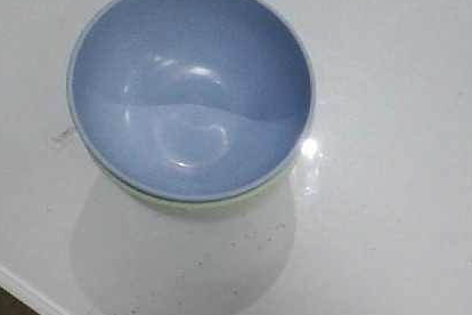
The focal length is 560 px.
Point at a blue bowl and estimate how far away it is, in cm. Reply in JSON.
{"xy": [190, 91], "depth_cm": 37.0}
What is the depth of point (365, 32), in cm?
42.8
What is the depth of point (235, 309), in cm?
33.5
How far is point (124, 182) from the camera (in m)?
0.30
